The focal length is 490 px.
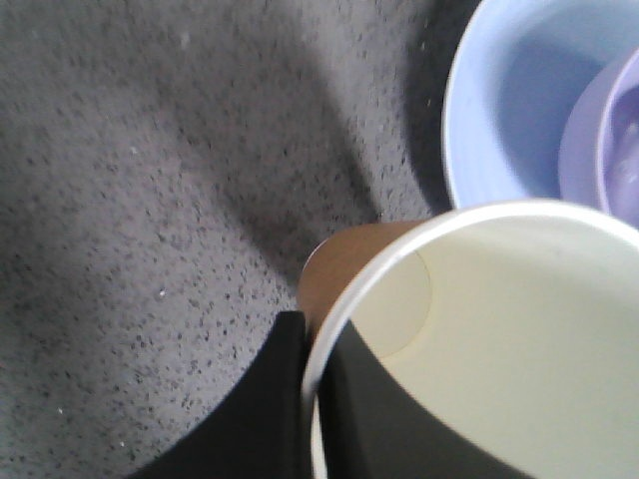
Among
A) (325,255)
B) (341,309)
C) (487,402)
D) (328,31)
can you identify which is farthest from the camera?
(328,31)

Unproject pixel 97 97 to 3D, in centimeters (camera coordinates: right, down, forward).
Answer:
(-9.1, -5.2, 21.1)

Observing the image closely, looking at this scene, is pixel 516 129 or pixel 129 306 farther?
pixel 516 129

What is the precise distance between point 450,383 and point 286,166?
11.6 cm

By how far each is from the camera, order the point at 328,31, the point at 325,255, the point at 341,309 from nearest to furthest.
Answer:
the point at 341,309 < the point at 325,255 < the point at 328,31

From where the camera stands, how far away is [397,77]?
0.232 meters

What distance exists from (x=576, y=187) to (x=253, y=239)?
0.473 feet

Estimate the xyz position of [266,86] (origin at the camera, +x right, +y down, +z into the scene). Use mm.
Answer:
(-20, -61, 224)

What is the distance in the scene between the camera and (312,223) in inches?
9.01

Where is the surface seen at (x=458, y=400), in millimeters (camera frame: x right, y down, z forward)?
(48, 59, 159)

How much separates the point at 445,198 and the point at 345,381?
171 millimetres

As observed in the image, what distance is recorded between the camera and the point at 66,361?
0.691ft

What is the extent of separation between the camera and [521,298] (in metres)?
0.148

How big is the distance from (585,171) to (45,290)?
0.232m

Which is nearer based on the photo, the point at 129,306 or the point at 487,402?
the point at 487,402

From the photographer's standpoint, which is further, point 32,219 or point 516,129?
point 516,129

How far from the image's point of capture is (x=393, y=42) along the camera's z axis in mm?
232

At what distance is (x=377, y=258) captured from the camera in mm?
87

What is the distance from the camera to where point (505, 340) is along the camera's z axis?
154mm

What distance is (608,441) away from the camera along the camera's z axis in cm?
12.0

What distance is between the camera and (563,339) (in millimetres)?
136

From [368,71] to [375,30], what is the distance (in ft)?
0.063

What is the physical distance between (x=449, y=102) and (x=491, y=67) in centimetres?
3.1
